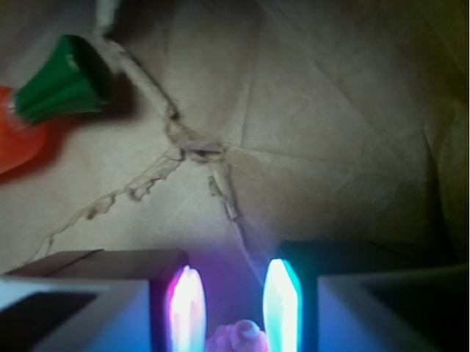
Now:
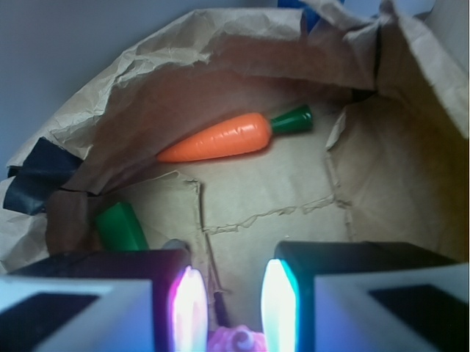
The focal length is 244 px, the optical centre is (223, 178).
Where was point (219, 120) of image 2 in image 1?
out of view
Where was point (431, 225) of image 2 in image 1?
[406, 137]
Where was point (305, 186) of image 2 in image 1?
[124, 143]
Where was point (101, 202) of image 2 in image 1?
out of view
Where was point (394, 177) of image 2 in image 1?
[299, 60]
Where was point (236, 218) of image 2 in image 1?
[23, 251]
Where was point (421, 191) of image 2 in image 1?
[364, 70]
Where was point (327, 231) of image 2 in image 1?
[193, 222]
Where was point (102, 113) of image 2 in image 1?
out of view
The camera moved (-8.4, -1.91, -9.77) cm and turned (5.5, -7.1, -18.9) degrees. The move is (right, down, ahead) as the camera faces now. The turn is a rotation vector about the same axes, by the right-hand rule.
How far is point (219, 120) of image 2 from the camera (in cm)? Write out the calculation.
Same point in image 1: out of view, so can't triangulate
Depth by eye ≈ 20.0 cm
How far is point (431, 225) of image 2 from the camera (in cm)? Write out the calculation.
Same point in image 1: (406, 137)
Lens distortion: too large to triangulate
Depth by eye ≈ 16.3 cm
